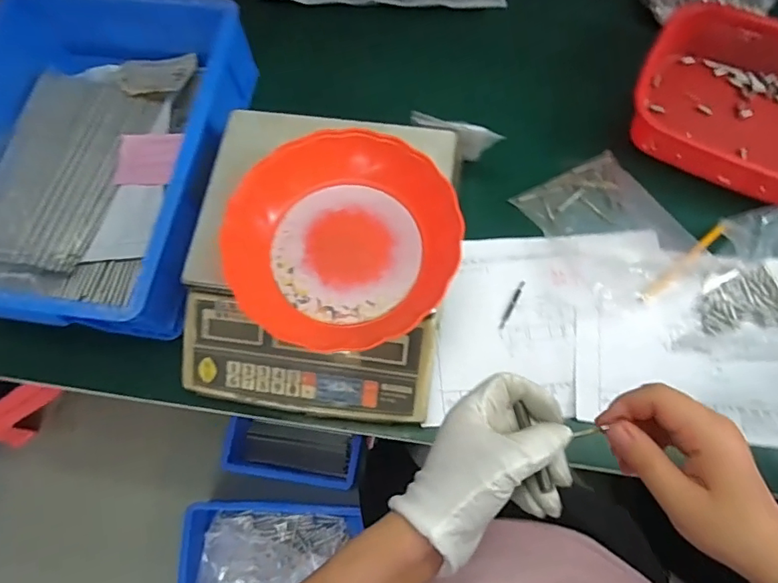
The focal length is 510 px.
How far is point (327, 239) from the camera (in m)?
0.454
